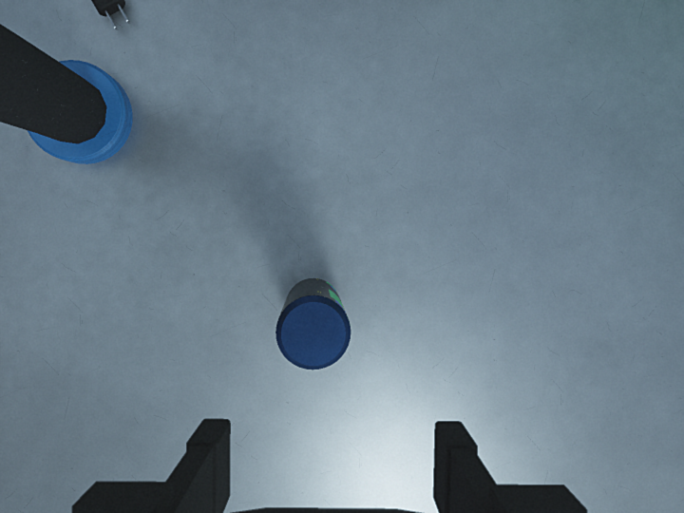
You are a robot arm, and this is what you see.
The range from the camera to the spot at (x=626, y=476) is 487 millimetres.
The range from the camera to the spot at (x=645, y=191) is 473 millimetres.
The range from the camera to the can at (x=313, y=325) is 323 millimetres.
